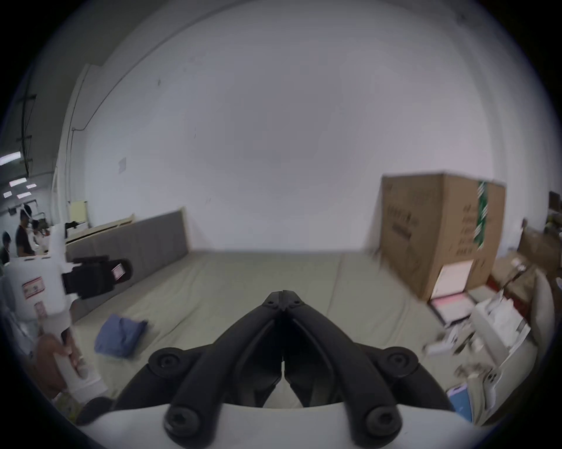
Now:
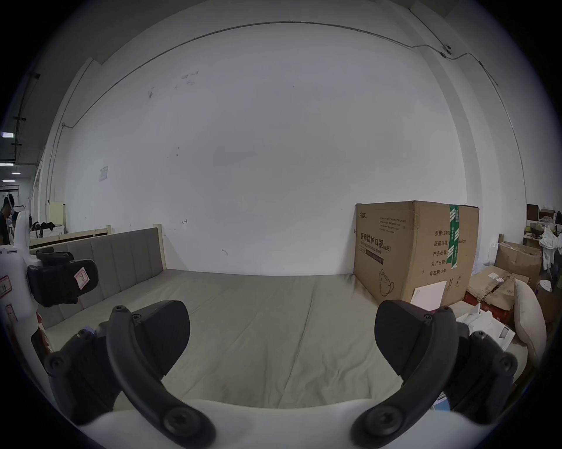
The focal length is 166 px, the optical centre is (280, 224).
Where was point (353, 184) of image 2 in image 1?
[377, 155]
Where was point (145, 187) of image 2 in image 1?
[165, 173]
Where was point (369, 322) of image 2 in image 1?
[394, 300]
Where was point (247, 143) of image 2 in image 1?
[265, 119]
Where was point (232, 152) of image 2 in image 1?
[250, 128]
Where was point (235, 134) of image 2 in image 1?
[251, 110]
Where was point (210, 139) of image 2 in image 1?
[226, 118]
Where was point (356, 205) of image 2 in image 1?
[383, 176]
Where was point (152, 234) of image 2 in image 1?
[177, 217]
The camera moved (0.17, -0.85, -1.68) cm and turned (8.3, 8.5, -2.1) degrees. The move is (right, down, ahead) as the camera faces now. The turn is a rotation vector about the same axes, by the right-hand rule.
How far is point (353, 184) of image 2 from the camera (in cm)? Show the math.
Same point in image 1: (377, 155)
Lens distortion: too large to triangulate
Depth ≈ 105.7 cm
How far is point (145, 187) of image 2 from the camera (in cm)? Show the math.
Same point in image 1: (165, 173)
Lens distortion: too large to triangulate
Depth ≈ 113.9 cm
